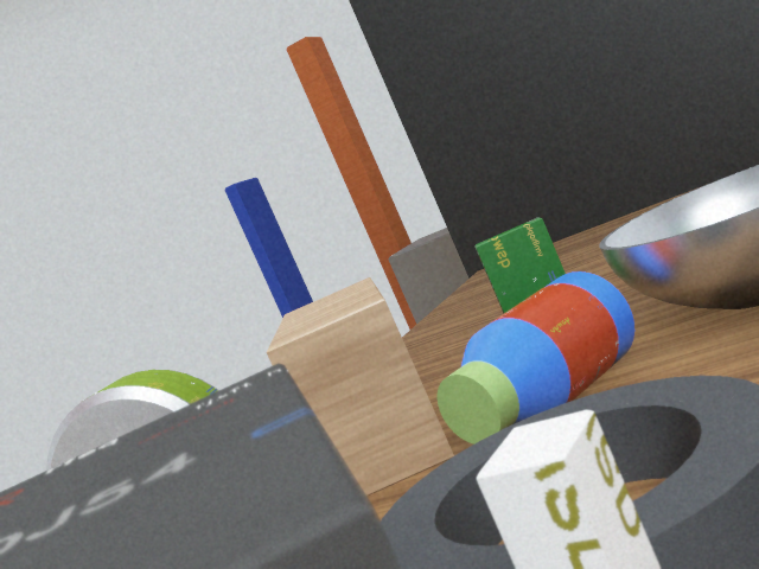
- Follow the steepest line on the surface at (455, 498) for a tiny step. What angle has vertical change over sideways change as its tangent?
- roughly 90°
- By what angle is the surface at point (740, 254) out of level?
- roughly 69°
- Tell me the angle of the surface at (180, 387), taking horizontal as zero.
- roughly 44°
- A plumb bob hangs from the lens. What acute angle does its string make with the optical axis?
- roughly 85°
